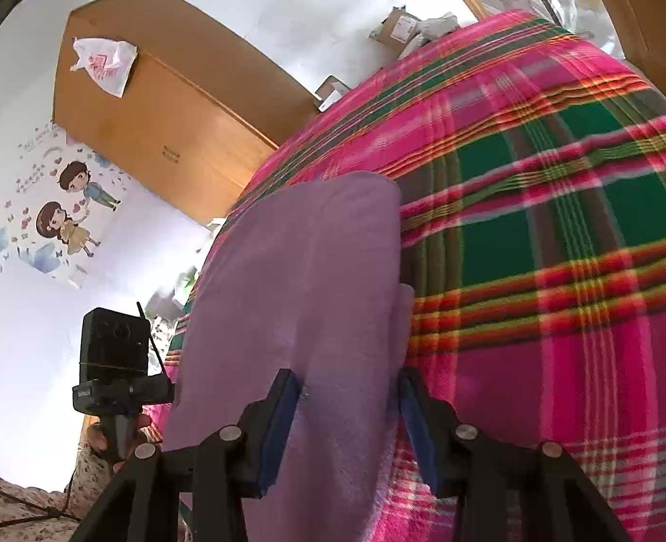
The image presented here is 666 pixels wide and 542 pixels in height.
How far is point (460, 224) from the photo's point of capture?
0.149 metres

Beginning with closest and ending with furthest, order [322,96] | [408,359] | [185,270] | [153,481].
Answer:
[153,481] < [408,359] < [322,96] < [185,270]

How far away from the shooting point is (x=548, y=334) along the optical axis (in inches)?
3.40

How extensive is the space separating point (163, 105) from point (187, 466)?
1.393 metres

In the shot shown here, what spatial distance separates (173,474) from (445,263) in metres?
0.146

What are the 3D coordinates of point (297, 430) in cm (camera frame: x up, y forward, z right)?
(-7.1, 11.9, -1.7)

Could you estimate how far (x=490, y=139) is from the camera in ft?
0.541

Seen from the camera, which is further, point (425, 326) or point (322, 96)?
point (322, 96)

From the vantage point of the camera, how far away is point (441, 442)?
2.71 inches

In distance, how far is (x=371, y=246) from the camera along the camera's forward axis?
15.3cm

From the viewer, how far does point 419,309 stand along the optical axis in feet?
0.461

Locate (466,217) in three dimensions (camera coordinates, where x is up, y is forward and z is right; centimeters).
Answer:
(3.0, 14.8, 7.2)

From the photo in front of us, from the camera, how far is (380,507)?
0.091 meters

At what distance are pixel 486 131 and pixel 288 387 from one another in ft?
0.664

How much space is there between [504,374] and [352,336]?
0.067 m

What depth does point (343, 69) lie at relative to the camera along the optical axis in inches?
50.48

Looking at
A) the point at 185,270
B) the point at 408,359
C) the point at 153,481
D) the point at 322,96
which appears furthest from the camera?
the point at 185,270

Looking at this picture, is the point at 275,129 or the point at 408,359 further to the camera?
the point at 275,129

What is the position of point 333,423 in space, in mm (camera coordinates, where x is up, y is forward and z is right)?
(-63, 112, -1)

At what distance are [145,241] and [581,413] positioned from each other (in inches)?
71.38

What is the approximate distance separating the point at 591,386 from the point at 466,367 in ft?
0.172

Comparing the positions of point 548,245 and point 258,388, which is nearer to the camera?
point 548,245

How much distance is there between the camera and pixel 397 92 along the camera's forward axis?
0.350 meters
